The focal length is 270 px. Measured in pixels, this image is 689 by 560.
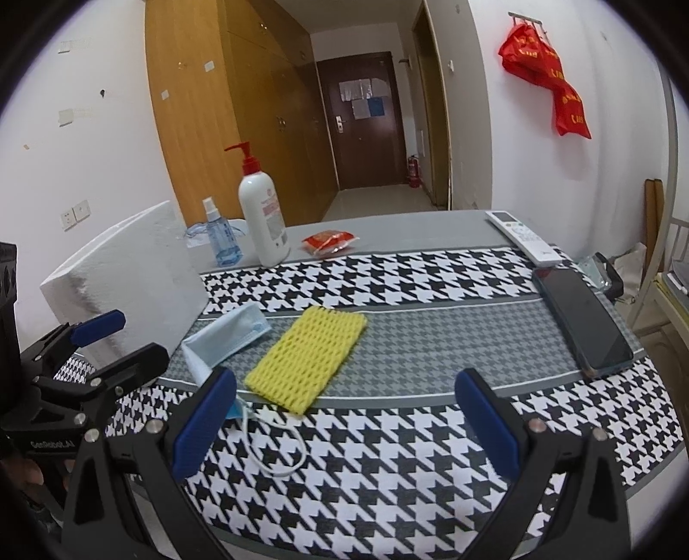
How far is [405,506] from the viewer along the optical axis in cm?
12.2

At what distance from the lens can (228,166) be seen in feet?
4.23

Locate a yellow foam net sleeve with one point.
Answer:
(308, 358)

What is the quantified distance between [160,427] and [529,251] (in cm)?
40.8

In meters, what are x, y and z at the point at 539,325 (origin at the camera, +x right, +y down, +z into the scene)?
(0.200, 0.033, 0.215)

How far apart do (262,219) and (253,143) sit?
1325mm

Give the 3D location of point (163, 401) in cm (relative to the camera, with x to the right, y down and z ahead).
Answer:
(-19.2, 11.4, 21.4)

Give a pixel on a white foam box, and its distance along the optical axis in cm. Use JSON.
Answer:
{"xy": [129, 280], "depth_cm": 21.2}

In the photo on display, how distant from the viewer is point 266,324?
26.8 centimetres

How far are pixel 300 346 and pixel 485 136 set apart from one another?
4.414ft

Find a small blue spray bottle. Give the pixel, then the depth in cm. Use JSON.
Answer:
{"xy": [222, 237], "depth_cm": 42.7}

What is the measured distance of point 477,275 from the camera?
303 millimetres

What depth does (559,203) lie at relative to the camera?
3.371ft

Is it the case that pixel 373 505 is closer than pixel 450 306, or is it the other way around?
pixel 373 505

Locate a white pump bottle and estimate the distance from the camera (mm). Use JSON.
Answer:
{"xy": [261, 218], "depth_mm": 362}

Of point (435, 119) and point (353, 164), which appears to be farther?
point (353, 164)

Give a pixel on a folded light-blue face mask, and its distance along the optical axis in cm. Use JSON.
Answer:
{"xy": [226, 334], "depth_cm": 24.5}

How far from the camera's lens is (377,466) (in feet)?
0.49

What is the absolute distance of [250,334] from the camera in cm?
26.1

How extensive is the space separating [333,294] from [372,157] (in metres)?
3.69

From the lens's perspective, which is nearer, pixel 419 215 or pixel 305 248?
pixel 305 248

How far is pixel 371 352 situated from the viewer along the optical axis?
0.774 ft

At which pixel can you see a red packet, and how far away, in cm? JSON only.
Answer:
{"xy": [330, 241], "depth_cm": 39.1}
